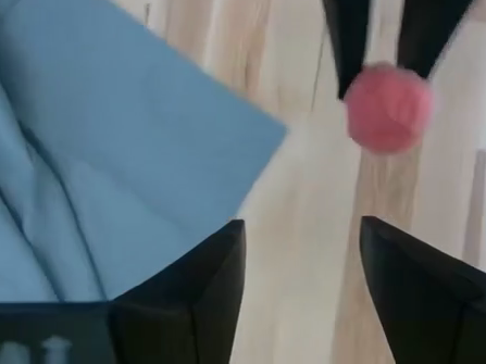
the berry L/R of the fingertips	right
fingers to the berry forward along the approach axis (millimeters)	9
